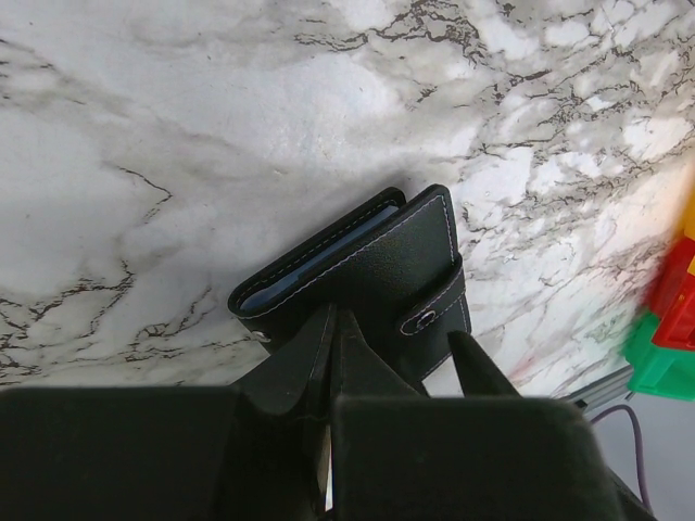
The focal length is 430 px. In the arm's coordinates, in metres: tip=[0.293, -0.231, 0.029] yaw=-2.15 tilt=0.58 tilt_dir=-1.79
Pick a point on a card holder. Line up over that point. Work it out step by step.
Card holder: at (384, 261)
Going straight down, the gripper lands at: (310, 291)
Offset right in the picture: about 0.020 m
Offset up in the picture: about 0.018 m
Picture right, in the arm's axes = (cos(yaw), sin(yaw)) = (cos(-2.15), sin(-2.15)) = (-0.547, -0.837)
Picture up, in the arm's axes = (-sin(yaw), cos(yaw)) = (0.837, -0.547)
Move = offset right * picture right + offset up * picture up = 0.020 * (-0.547, -0.837) + 0.018 * (0.837, -0.547) = (0.004, -0.027) m
Goal = tip + move = (0.293, -0.231) + (0.004, -0.027) = (0.297, -0.258) m
Distance to move = sqrt(0.004^2 + (-0.027)^2) = 0.027 m
Lined up before moving (within 0.02 m)? 0.027 >= 0.02, so no
